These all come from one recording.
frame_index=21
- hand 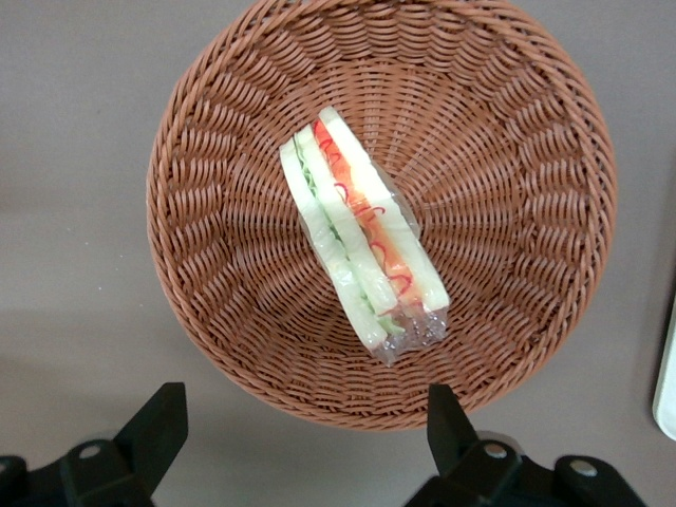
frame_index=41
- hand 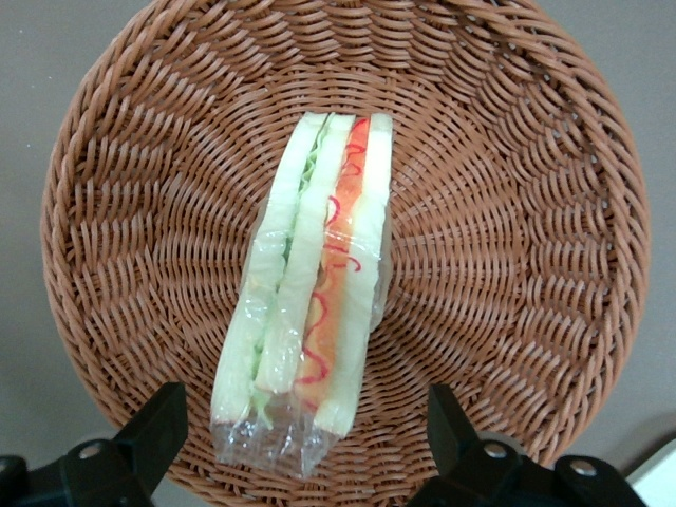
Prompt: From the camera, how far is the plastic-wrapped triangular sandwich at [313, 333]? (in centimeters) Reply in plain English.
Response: Measured from the camera, the plastic-wrapped triangular sandwich at [313, 333] is 13.9 cm away.

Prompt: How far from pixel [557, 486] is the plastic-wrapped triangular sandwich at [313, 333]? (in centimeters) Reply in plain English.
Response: The real-world distance between the plastic-wrapped triangular sandwich at [313, 333] and pixel [557, 486] is approximately 8.0 cm.

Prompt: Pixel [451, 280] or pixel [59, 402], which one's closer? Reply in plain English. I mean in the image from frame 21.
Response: Looking at pixel [59, 402] and pixel [451, 280], what sits nearer the lens is pixel [451, 280].

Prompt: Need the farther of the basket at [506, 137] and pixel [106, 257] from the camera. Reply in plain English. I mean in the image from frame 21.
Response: Between the basket at [506, 137] and pixel [106, 257], the object deeper in the scene is pixel [106, 257].

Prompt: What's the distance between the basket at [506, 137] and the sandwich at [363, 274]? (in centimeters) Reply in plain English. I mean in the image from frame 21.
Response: distance from the basket at [506, 137] to the sandwich at [363, 274] is roughly 15.5 cm

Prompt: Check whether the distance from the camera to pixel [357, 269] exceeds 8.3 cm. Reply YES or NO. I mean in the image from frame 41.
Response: YES

